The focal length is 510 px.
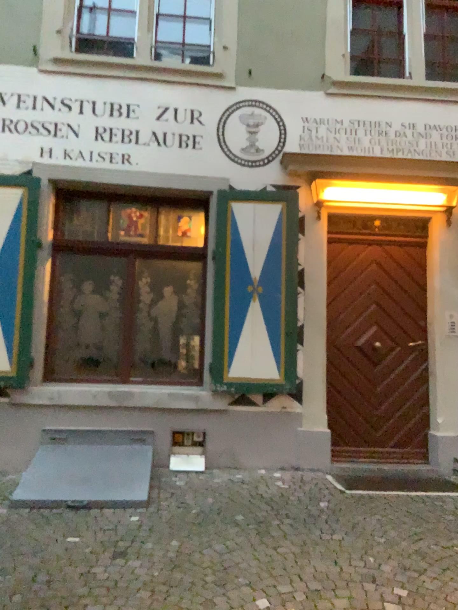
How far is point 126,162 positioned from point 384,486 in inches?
144

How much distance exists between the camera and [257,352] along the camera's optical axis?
4688mm

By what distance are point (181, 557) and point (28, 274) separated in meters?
2.94

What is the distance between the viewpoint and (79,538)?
10.2 feet

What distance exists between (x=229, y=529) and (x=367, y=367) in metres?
2.32

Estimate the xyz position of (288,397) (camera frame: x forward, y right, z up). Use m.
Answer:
(4.73, 0.56, -0.92)

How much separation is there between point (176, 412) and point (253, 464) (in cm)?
83

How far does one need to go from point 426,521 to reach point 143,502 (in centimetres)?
195

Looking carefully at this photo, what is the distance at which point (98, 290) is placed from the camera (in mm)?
4957

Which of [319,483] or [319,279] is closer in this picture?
[319,483]

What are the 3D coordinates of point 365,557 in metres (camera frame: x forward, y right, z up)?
(2.89, 0.77, -1.47)

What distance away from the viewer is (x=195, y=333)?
4.97 meters

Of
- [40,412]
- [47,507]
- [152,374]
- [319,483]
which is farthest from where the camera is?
[152,374]

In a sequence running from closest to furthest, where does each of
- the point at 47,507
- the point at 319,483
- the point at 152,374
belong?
the point at 47,507, the point at 319,483, the point at 152,374

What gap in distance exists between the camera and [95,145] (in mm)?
4953

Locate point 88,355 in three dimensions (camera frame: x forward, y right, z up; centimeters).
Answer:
(485, -133, -54)

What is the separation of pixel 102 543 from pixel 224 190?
3193 mm

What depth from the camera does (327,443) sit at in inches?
185

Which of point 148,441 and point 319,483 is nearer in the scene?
point 319,483

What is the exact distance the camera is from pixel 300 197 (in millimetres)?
4938

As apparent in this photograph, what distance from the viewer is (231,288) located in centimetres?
472

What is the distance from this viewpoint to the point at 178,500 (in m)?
3.72
